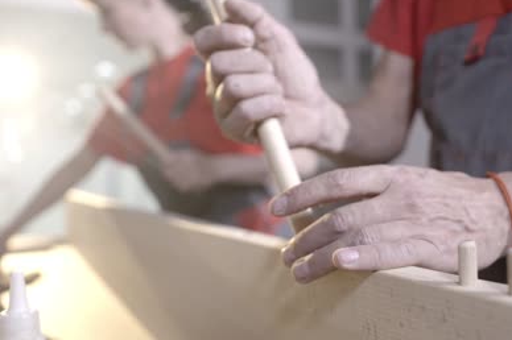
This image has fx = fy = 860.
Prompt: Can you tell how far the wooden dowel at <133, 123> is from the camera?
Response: approximately 127 centimetres

